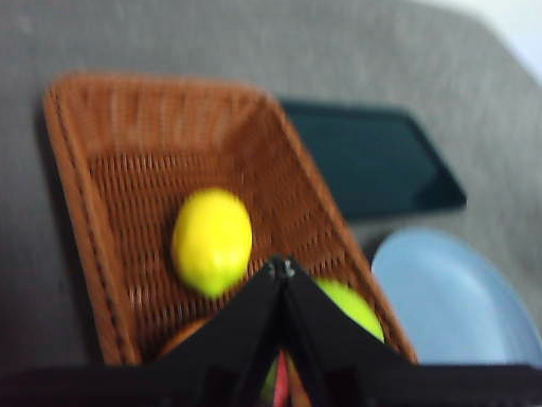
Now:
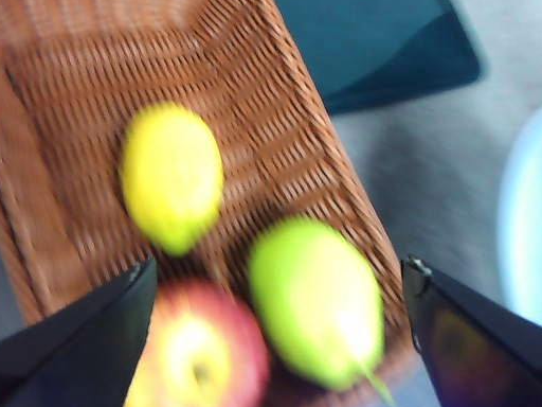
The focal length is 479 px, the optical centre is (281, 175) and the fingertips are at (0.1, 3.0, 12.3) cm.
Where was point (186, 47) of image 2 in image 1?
[224, 161]
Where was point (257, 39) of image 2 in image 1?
[281, 156]
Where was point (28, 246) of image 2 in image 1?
[109, 276]
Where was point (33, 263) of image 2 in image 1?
[112, 288]
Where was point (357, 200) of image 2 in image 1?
[364, 275]
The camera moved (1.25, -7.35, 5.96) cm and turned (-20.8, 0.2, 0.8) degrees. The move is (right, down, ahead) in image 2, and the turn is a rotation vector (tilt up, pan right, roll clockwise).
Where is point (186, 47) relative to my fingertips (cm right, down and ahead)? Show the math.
In image 1: (224, 161)
Lens distortion: small
Corrected for the turn = (224, 161) rotated by (20.8, -0.2, -0.8) degrees = (216, -22)
Disparity in y = -22 - 47 = -69 px
Pixels from centre = -22 - 175 = -197 px
Depth = (focal length · move down - pixels from centre · move ahead) / disparity = (479 · (-7.35) - (-197) · 5.96) / (-69) = (-3520.65 - (-1174.12)) / (-69) = -2346.53 / (-69) = 34.0 cm
Right of the camera = (x - centre x) · depth / focal length = (186 - 281) · 34.0 / 479 = -6.7 cm
Down from the camera = (y - centre y) · depth / focal length = (47 - 175) · 34.0 / 479 = -9.1 cm
From the fingertips = (right, down, depth) - fingertips = (-6.7, -9.1, 34.0) - (0.1, 3.0, 12.3) = (-6.8, -12.1, 21.7) cm
Between the fingers? no
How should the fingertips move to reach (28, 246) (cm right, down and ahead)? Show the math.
In image 1: (109, 276)
Lens distortion: small
Corrected for the turn = (109, 276) rotated by (20.8, -0.2, -0.8) degrees = (109, 102)
Disparity in y = 102 - 246 = -144 px
Pixels from centre = 102 - 175 = -73 px
Depth = (focal length · move down - pixels from centre · move ahead) / disparity = (479 · (-7.35) - (-73) · 5.96) / (-144) = (-3520.65 - (-435.08)) / (-144) = -3085.57 / (-144) = 21.4 cm
Right of the camera = (x - centre x) · depth / focal length = (28 - 281) · 21.4 / 479 = -11.3 cm
Down from the camera = (y - centre y) · depth / focal length = (246 - 175) · 21.4 / 479 = 3.2 cm
From the fingertips = (right, down, depth) - fingertips = (-11.3, 3.2, 21.4) - (0.1, 3.0, 12.3) = (-11.4, 0.2, 9.1) cm
Between the fingers? no
